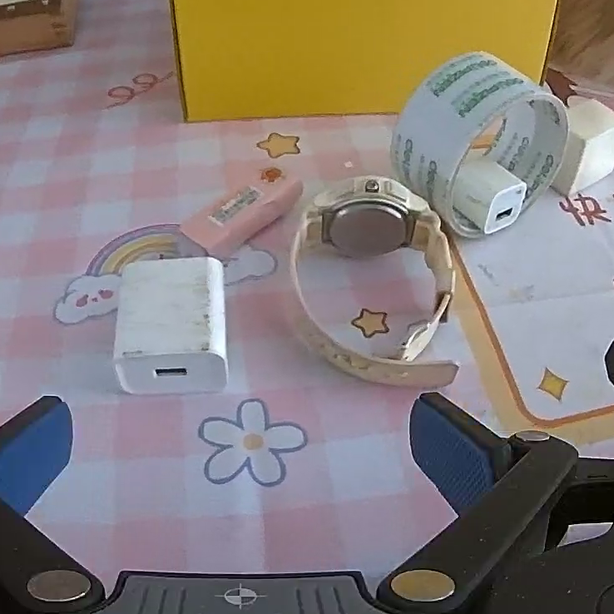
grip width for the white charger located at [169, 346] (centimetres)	4
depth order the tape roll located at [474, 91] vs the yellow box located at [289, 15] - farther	yellow box
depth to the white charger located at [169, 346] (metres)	0.23
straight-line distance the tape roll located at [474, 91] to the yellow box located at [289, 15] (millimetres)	130
